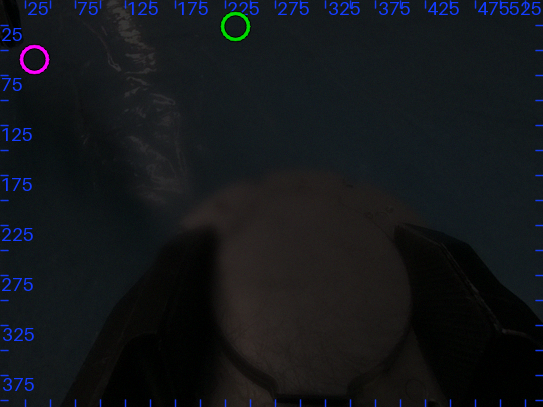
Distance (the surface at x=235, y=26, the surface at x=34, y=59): 17.7 cm
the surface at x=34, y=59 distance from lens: 28.7 cm
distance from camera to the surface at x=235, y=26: 28.1 cm
